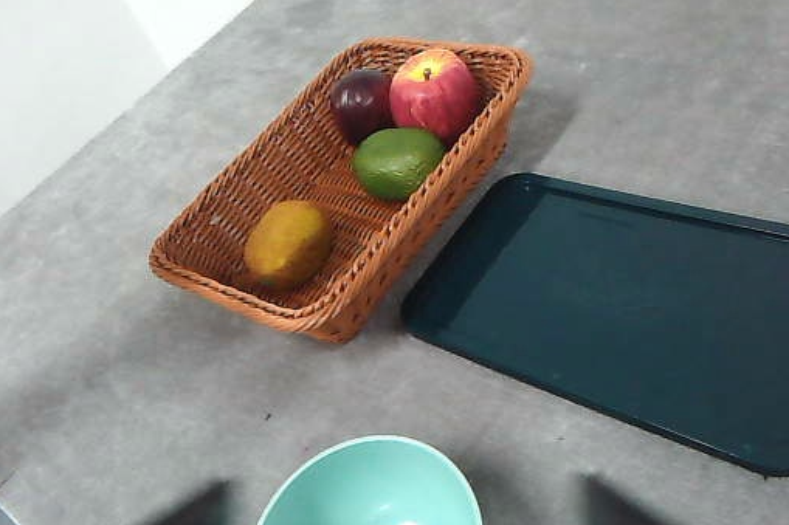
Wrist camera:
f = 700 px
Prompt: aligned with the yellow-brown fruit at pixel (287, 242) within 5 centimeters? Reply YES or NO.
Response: NO

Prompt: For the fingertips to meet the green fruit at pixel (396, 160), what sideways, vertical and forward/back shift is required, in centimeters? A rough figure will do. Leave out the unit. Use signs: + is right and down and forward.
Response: -1, +0, +42

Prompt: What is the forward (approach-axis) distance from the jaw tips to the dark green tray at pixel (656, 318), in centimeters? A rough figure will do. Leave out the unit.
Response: 29

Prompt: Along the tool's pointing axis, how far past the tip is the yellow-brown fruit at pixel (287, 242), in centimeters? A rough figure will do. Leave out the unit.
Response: 38

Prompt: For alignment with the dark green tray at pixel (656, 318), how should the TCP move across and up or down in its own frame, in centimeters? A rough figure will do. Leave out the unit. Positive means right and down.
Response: +15, +7

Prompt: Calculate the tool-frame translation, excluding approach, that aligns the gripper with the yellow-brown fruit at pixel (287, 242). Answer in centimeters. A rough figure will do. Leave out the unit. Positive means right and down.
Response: -8, +5

